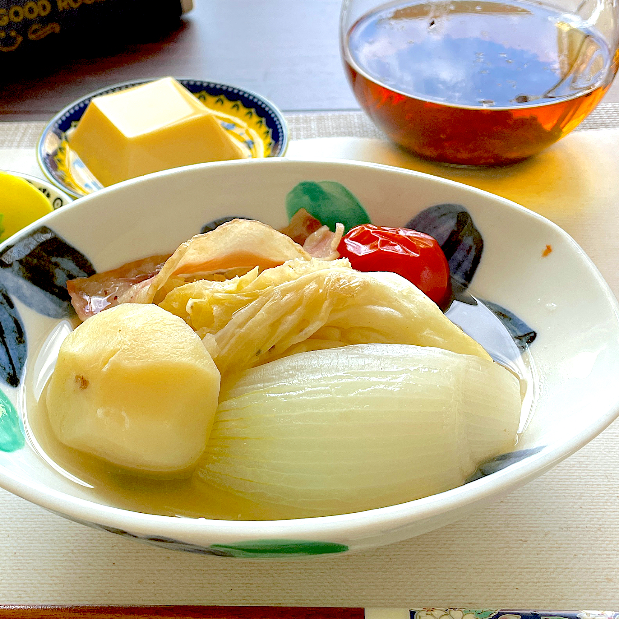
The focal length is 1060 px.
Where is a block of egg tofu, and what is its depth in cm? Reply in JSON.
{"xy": [149, 132], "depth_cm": 40.9}
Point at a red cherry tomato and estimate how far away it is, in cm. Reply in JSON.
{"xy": [400, 256], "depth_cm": 29.9}
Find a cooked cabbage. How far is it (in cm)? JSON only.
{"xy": [310, 313], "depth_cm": 27.3}
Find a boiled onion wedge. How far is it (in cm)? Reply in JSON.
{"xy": [358, 426], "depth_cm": 24.4}
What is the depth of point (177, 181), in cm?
32.0
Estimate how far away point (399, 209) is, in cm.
32.2
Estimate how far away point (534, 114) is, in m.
0.377
